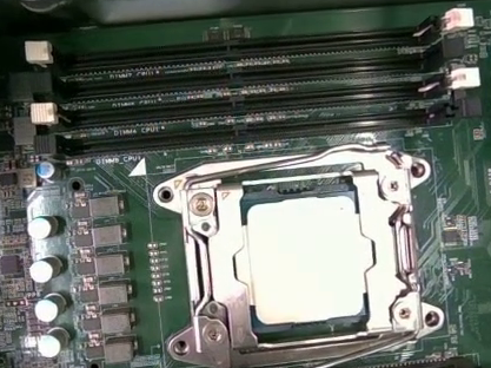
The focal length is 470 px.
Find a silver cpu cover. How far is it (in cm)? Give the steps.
Position in the image: (324, 253)
Opposite edges: (188, 270), (415, 243)
Size in pixels = √((415 − 188)² + (270 − 243)²) = 229 px
True size ≈ 8.3 cm
Depth = focal length × true size ÷ size in pixels = 470 × 8.3 ÷ 229 = 17.0 cm
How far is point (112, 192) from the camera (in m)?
0.169
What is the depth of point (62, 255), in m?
0.168
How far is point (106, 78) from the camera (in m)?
0.167
